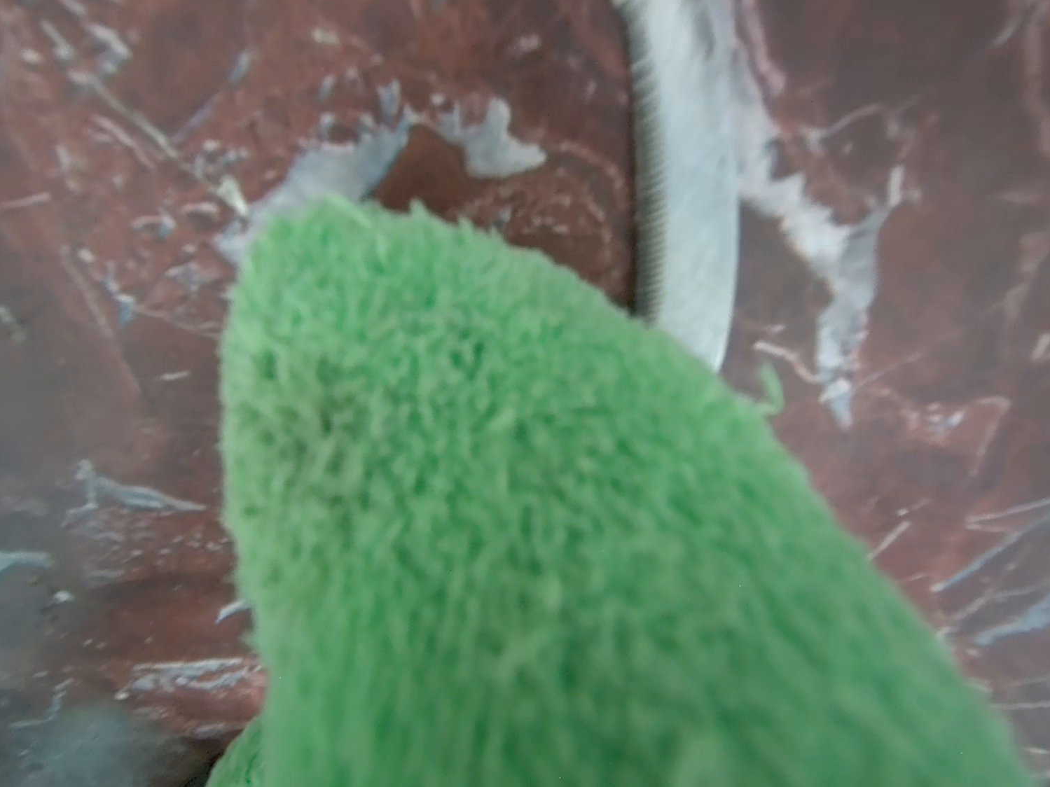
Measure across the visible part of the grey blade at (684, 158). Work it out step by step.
Real size ≈ 1.4 cm
Edge pixels: (636, 162), (736, 154)
Size in the image = √((736 - 636)² + (162 - 154)²) = 100 px
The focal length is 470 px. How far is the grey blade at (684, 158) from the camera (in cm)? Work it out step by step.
Depth = focal length × real size / size in the image = 470 × 1.4 / 100 = 6.6 cm
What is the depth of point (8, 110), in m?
0.06
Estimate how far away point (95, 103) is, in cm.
6.3
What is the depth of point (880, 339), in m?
0.08
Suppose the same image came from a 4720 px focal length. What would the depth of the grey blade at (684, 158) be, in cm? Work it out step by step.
Depth = focal length × real size / size in the image = 4720 × 1.4 / 100 = 66.1 cm
